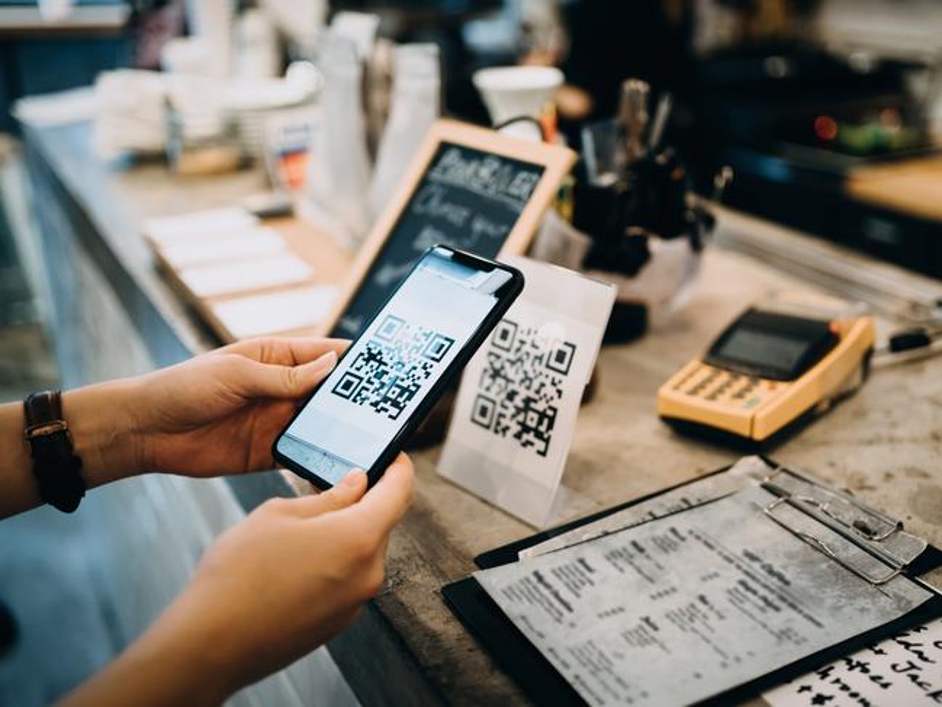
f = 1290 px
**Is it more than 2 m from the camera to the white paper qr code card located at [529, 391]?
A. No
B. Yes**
A

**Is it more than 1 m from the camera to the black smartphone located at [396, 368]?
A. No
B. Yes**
A

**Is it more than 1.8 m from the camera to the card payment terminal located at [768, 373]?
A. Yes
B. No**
B

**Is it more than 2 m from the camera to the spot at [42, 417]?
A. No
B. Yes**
A

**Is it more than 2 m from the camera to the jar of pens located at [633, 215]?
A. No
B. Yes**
A

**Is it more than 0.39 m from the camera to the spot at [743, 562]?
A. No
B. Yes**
B

